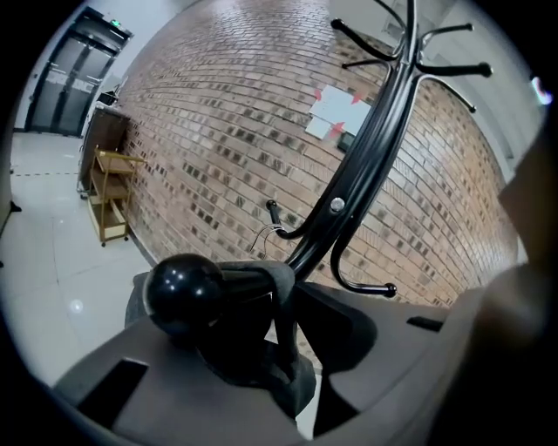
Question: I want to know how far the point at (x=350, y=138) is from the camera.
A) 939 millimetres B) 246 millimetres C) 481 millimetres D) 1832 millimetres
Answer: C

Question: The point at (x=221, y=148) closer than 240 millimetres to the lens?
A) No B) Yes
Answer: A

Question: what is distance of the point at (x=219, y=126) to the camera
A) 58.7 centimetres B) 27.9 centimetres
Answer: A

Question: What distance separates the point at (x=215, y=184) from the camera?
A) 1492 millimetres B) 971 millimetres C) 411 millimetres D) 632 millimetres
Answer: D

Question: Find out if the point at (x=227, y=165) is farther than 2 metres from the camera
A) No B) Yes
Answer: A

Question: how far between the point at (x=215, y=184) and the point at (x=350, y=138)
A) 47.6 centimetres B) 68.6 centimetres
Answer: B

